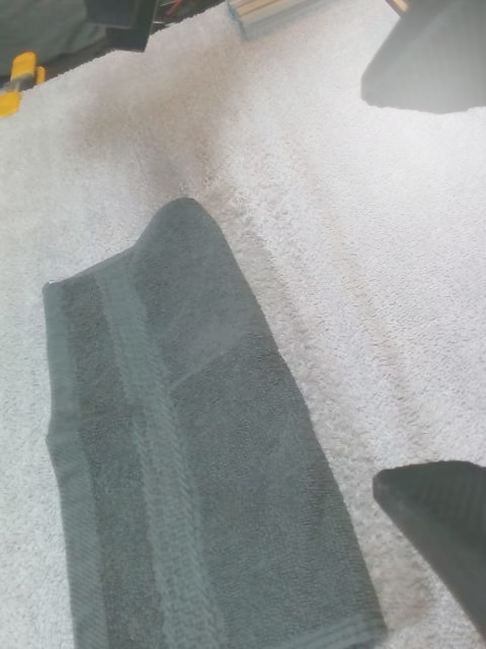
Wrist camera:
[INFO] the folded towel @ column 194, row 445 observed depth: 331 millimetres
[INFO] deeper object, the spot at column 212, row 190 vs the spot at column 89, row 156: The spot at column 89, row 156
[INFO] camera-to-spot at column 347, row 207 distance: 400 millimetres
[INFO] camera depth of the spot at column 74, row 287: 432 millimetres
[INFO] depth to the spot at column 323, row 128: 454 millimetres
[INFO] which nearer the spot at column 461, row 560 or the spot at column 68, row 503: The spot at column 461, row 560
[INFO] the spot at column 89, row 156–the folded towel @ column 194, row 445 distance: 298 millimetres
